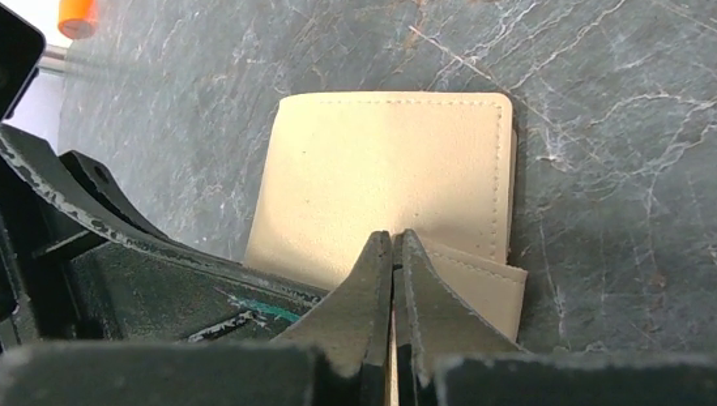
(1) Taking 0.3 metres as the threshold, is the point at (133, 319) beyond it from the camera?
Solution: No
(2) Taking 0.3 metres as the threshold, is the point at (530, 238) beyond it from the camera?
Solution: No
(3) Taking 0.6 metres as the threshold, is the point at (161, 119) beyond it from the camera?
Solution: No
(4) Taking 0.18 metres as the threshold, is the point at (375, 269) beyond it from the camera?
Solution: No
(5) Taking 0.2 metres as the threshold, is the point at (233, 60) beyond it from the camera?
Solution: Yes
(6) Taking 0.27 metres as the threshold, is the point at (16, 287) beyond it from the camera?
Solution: No
